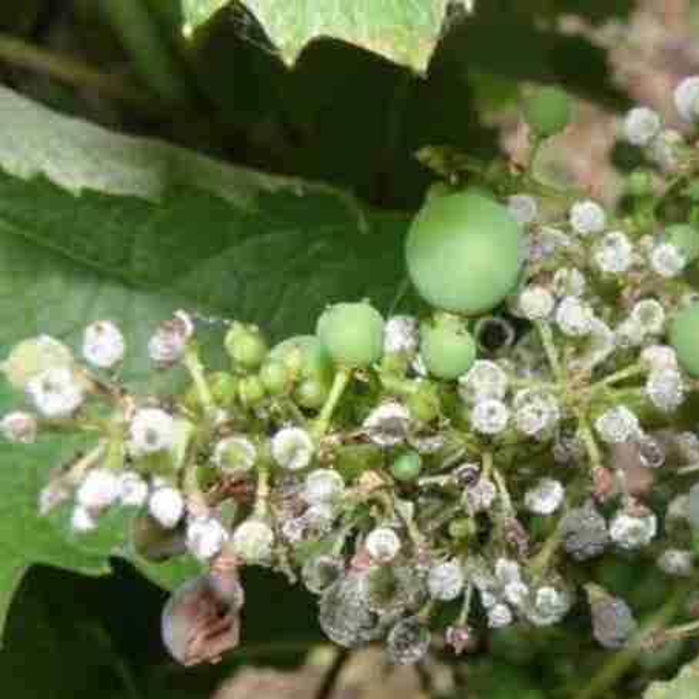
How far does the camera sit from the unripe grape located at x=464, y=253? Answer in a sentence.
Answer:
Seen from the camera, the unripe grape located at x=464, y=253 lies at a depth of 9.5 inches.
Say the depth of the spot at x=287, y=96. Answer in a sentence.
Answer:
The camera depth at the spot at x=287, y=96 is 15.8 inches.
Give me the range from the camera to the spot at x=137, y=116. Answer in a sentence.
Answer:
The camera is separated from the spot at x=137, y=116 by 15.7 inches.
